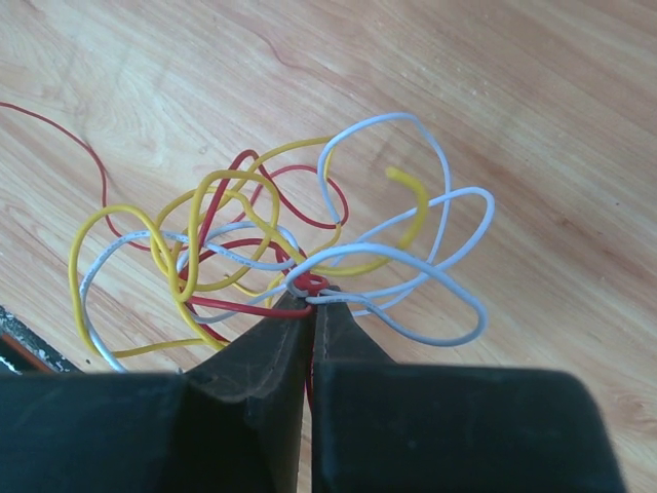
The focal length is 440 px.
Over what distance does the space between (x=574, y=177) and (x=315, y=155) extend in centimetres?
11.6

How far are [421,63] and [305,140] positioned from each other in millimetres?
64

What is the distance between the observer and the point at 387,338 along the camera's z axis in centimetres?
22.9

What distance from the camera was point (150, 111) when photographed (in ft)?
0.78

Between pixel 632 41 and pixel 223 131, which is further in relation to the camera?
pixel 223 131

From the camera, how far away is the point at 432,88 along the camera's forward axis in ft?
0.64

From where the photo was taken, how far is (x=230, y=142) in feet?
0.75

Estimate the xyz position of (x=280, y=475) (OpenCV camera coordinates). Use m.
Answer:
(-0.009, 0.041, 0.079)

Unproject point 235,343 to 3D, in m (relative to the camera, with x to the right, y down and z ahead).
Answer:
(-0.020, 0.021, 0.095)

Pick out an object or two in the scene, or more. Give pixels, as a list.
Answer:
- loose red wire (42, 118)

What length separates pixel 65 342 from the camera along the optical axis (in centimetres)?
30.2

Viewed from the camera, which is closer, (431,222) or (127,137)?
(431,222)

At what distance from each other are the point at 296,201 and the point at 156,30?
0.12 m

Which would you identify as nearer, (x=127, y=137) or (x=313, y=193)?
(x=313, y=193)

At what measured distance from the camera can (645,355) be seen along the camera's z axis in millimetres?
195

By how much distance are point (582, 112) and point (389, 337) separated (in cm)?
13.5

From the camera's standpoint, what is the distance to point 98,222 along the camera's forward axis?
10.56 inches

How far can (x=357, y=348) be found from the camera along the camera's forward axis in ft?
0.29
